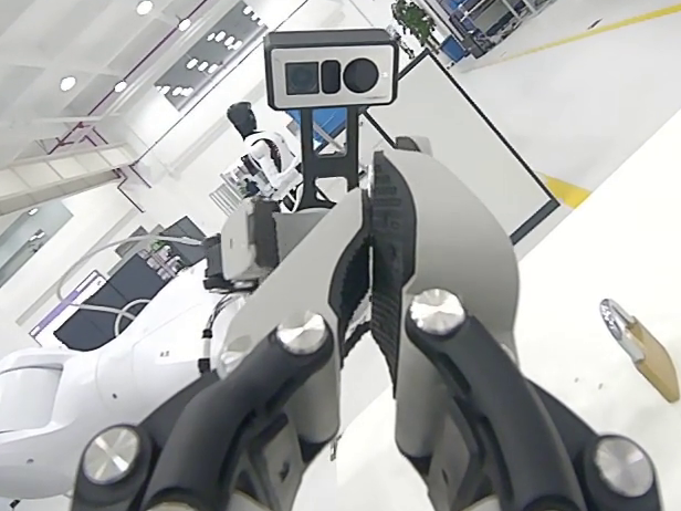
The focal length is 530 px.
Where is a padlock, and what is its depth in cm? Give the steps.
Location: (639, 350)
Edge pixels: (602, 301), (680, 393)
Apparent size = √((680 − 602)² + (393 − 301)²) = 121 px
True size ≈ 6.6 cm
Distance from the camera = focal length × true size ÷ apparent size = 530 × 6.6 ÷ 121 = 28.9 cm
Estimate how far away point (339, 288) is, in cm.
10.6
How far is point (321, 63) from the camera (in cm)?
24.9
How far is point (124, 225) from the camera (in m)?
5.541
